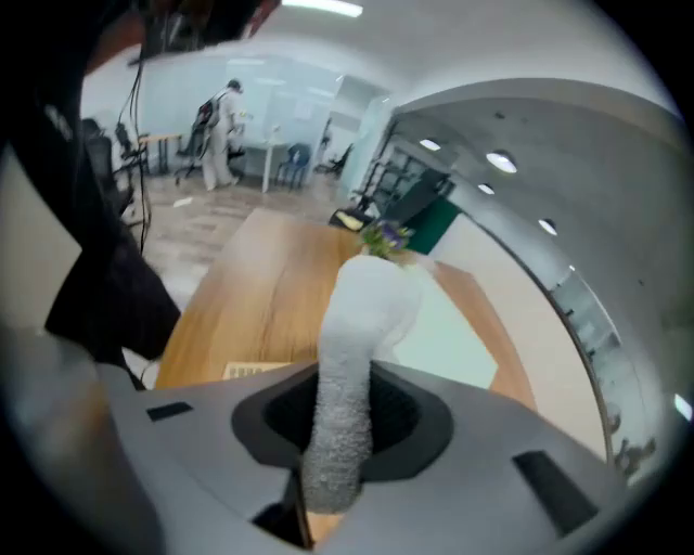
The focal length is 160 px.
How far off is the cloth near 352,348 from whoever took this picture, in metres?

Depth: 0.095 m.

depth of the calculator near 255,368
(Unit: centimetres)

Looks like 18.9 cm.

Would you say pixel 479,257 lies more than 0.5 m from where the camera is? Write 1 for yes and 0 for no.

1

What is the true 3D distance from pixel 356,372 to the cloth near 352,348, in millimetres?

Close to 15 mm.

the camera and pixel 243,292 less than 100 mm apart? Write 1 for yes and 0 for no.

0

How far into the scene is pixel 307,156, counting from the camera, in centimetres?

It's about 244.9 cm away.

